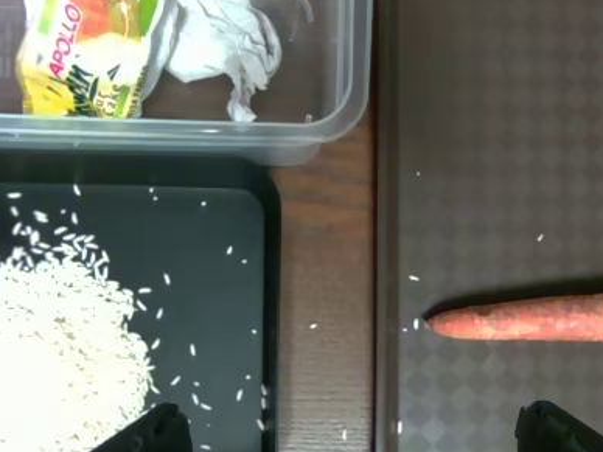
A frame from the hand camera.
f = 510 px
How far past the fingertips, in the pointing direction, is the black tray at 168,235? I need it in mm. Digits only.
177
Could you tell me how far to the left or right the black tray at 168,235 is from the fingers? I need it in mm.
left: 98
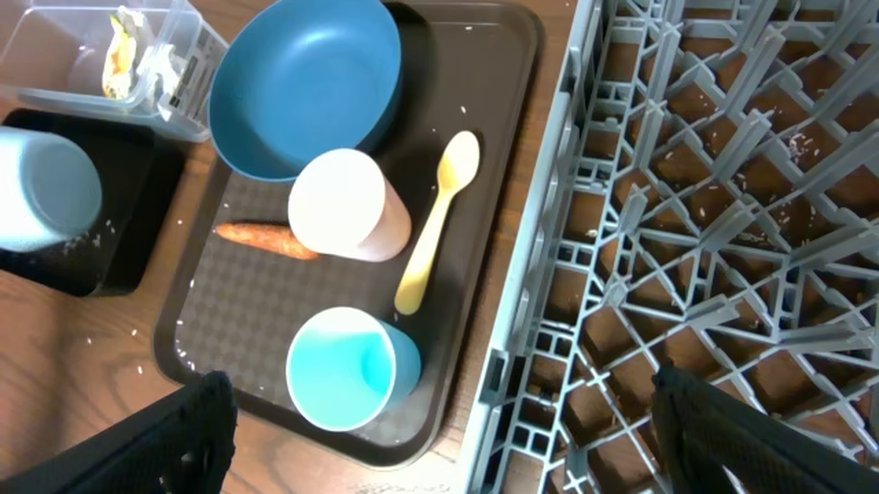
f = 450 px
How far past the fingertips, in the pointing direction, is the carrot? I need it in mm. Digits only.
292
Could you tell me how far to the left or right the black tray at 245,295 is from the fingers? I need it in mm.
left: 181
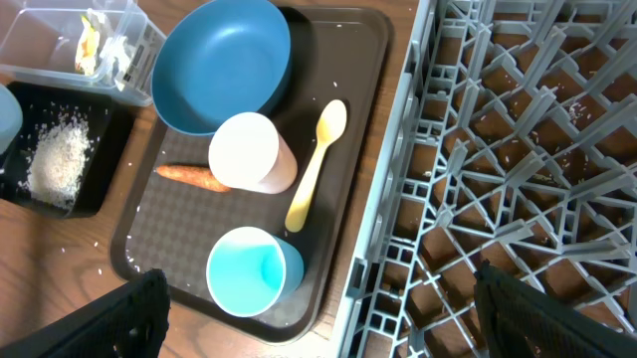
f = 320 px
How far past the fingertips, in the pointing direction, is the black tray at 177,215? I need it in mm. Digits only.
289
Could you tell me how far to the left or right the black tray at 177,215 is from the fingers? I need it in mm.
left: 182
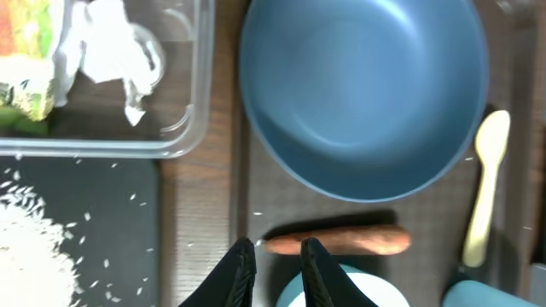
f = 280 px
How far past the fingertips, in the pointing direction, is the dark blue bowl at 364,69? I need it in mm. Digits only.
193
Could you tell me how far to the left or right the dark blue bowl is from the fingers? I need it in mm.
right: 83
